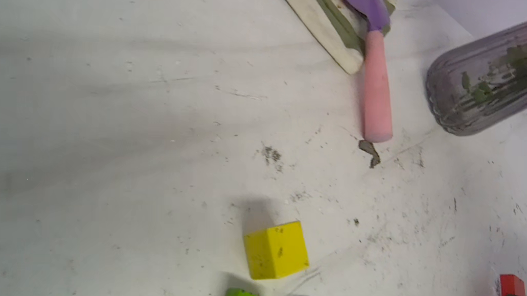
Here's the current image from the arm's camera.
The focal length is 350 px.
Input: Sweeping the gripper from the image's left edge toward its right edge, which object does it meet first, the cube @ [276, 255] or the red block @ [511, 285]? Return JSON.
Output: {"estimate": "the cube"}
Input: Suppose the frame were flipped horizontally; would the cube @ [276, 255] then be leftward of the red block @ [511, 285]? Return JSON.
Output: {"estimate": "no"}
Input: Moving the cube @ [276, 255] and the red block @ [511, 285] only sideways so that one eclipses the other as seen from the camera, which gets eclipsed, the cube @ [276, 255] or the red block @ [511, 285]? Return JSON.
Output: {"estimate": "the red block"}
